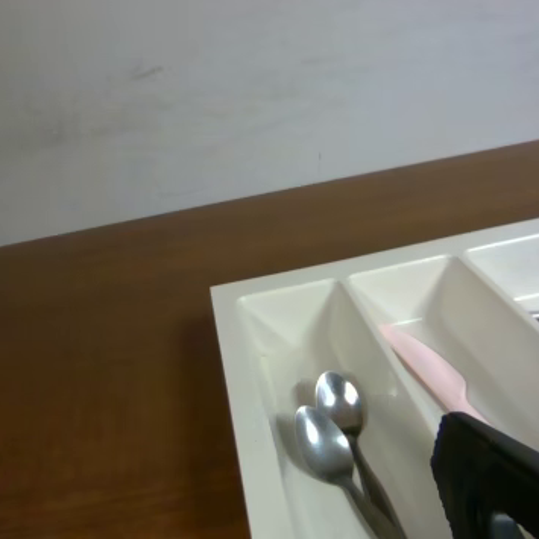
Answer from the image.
- Is the container at <246, 357> less than 0.1 m away from the gripper tips or not? Write 1 for yes and 0 for no.
- 0
